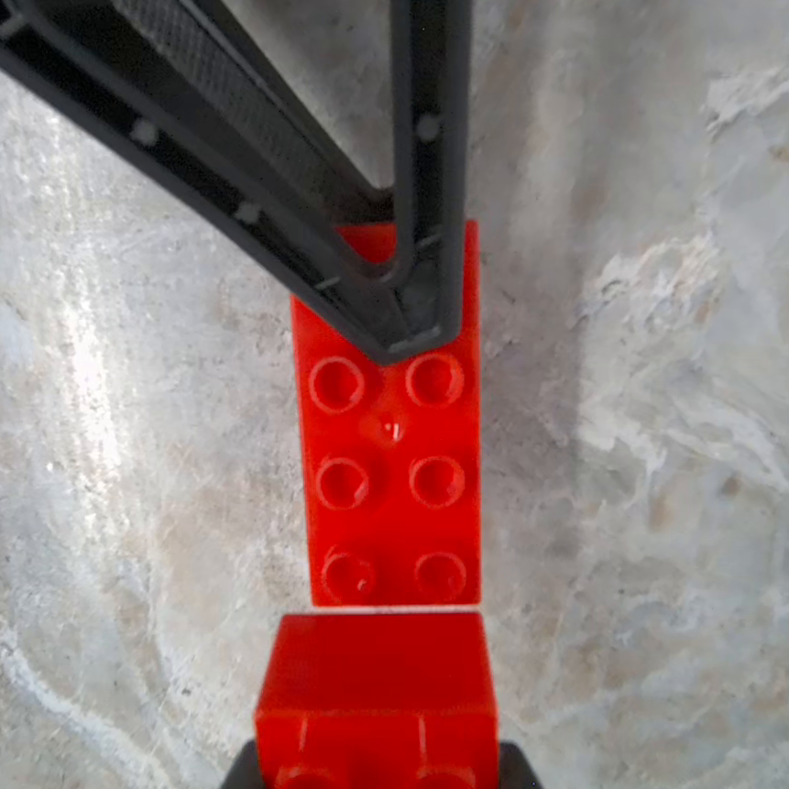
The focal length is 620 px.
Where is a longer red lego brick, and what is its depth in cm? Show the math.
Pixel: (389, 421)
Endpoints: (300, 416), (479, 413)
Apparent span = √((479 - 300)² + (416 - 413)²) = 179 px
True span ≈ 3.0 cm
Depth = focal length × true span / apparent span = 620 × 3.0 / 179 = 10.4 cm
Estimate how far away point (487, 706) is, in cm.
7.9
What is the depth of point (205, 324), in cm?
14.3
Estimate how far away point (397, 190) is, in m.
0.08
